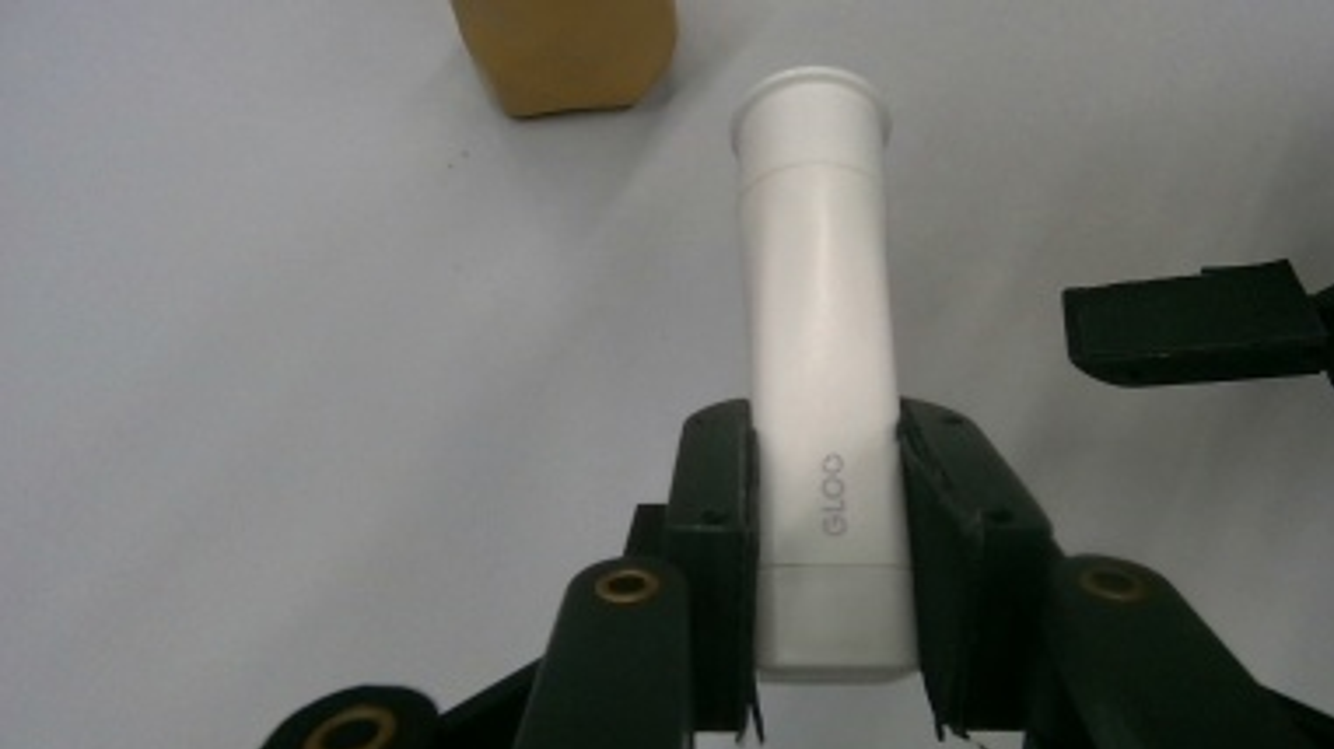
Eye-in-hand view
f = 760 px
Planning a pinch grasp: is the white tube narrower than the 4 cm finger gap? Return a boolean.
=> True
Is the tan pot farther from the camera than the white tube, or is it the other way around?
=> The tan pot
